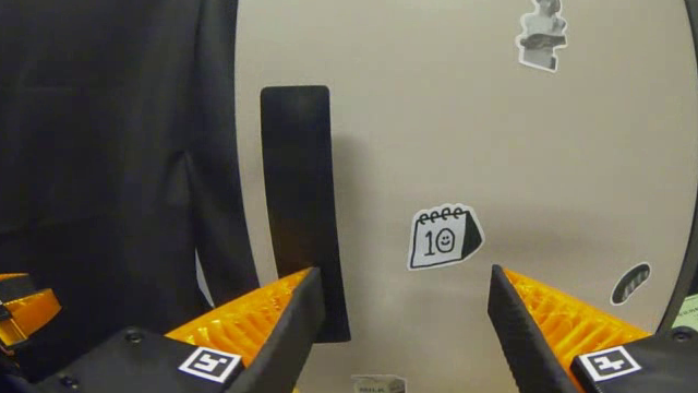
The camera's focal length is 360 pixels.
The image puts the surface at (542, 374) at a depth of 0.078 metres.
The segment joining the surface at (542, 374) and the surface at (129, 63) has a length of 1.257 metres.
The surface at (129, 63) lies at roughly 0.911 metres from the camera.
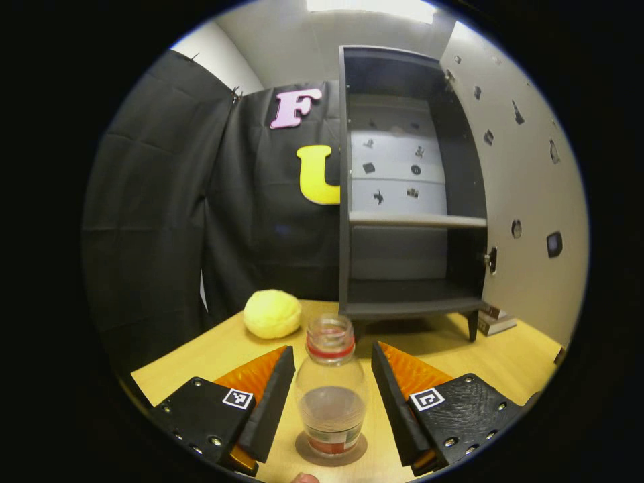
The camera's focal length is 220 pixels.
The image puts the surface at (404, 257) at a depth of 0.686 metres.
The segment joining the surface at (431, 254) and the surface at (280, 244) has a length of 0.627 metres.
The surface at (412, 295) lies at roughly 0.482 metres from the camera.
